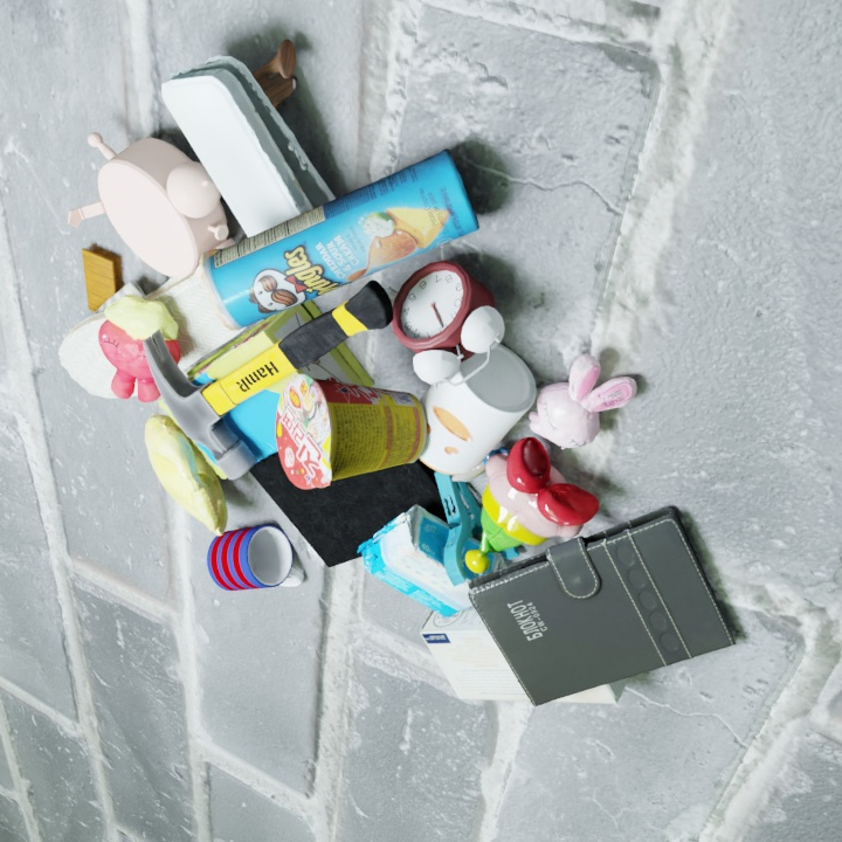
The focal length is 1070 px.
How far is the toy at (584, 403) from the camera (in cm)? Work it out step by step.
Edges: (628, 375), (560, 447)
Physical size ≈ 8.7 cm
Apparent size = √((628 - 560)² + (447 - 375)²) = 99 px
Distance from the camera = focal length × physical size / apparent size = 1070 × 8.7 / 99 = 94.0 cm
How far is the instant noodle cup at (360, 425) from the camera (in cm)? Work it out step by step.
Edges: (275, 431), (427, 431)
Physical size ≈ 13.7 cm
Apparent size = 427 - 275 = 152 px
Distance from the camera = focal length × physical size / apparent size = 1070 × 13.7 / 152 = 96.4 cm
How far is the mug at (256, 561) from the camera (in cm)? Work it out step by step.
Edges: (206, 560), (299, 560)
Physical size ≈ 11.4 cm
Apparent size = 299 - 206 = 93 px
Distance from the camera = focal length × physical size / apparent size = 1070 × 11.4 / 93 = 131.2 cm
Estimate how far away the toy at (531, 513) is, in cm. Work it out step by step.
Edges: (464, 558), (599, 505)
Physical size ≈ 13.8 cm
Apparent size = √((599 - 464)² + (558 - 505)²) = 145 px
Distance from the camera = focal length × physical size / apparent size = 1070 × 13.8 / 145 = 101.8 cm
